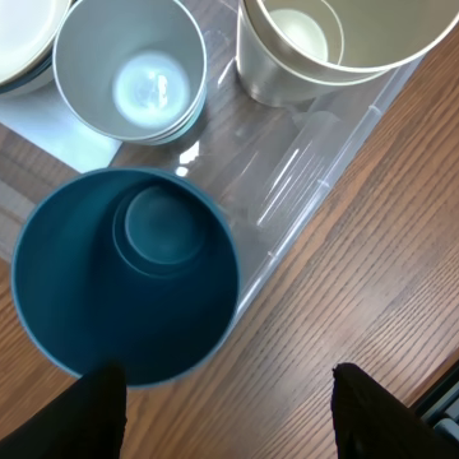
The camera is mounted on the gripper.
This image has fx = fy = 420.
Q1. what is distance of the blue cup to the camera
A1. 28.0 centimetres

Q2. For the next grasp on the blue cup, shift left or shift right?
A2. Left

